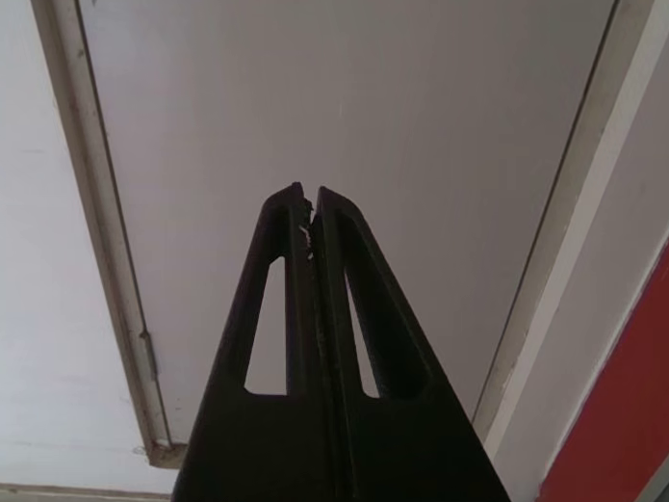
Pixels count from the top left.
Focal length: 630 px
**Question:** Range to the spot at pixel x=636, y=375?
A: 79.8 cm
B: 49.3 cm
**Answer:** A

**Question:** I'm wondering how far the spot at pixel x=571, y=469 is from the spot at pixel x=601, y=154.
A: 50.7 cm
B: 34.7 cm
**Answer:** A

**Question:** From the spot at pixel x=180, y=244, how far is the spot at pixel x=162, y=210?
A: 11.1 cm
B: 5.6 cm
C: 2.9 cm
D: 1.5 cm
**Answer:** B

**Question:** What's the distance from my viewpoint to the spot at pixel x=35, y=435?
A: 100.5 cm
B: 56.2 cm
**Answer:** A

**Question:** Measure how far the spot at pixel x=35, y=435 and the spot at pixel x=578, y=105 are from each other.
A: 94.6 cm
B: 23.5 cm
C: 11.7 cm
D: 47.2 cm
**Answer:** A

